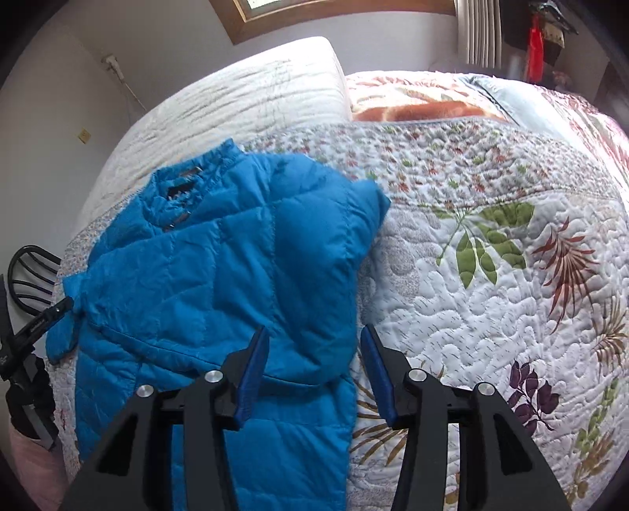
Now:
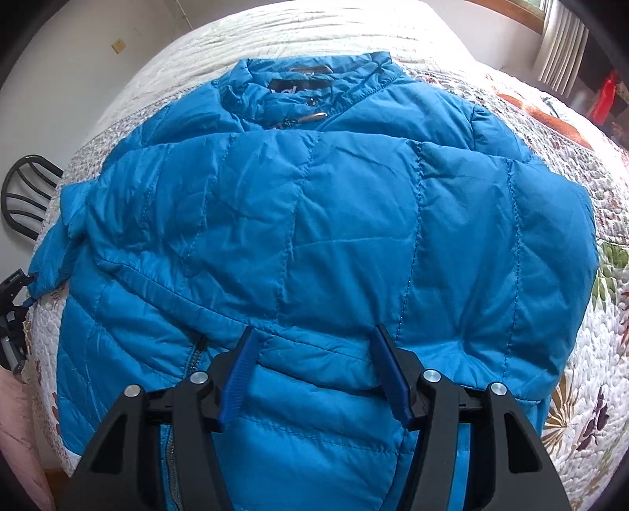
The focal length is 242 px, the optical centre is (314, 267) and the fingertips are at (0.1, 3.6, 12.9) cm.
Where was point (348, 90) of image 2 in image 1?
[200, 188]
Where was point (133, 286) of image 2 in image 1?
[115, 338]
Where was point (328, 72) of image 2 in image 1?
[198, 172]
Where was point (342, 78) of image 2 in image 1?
[201, 176]
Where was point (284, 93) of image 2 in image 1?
[171, 200]
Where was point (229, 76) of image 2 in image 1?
[144, 192]
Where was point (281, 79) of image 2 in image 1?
[173, 186]
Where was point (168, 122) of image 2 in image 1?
[119, 232]
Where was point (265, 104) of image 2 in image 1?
[162, 212]
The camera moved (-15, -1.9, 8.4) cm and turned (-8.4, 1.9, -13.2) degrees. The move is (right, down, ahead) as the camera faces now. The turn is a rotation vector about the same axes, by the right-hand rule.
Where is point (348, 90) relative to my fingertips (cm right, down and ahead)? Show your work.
In image 1: (200, 188)
Lens distortion: too large to triangulate
Depth by eye ≈ 16.2 cm
Right of the camera ≈ 2.8 cm
Down from the camera ≈ -15.0 cm
From the fingertips = (right, down, depth) - fingertips = (2.8, -15.0, 16.2) - (0.1, 3.6, 12.9) = (2.7, -18.6, 3.3) cm
Would closing now pinch that exact spot? no
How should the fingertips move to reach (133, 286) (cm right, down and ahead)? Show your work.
In image 1: (115, 338)
Lens distortion: too large to triangulate
Depth by eye ≈ 14.4 cm
Right of the camera ≈ -13.7 cm
Down from the camera ≈ 1.4 cm
From the fingertips = (right, down, depth) - fingertips = (-13.7, 1.4, 14.4) - (0.1, 3.6, 12.9) = (-13.8, -2.2, 1.5) cm
Would closing now pinch that exact spot? no
